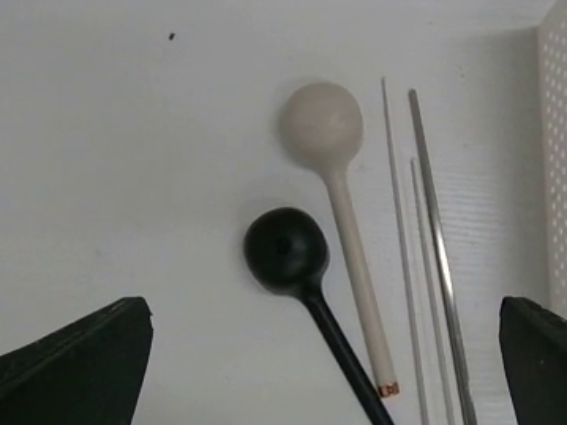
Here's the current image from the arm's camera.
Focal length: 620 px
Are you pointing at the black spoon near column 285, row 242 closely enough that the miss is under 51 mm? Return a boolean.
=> False
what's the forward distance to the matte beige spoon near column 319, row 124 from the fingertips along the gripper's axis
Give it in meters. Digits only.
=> 0.177
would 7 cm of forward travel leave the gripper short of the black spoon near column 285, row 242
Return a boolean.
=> True
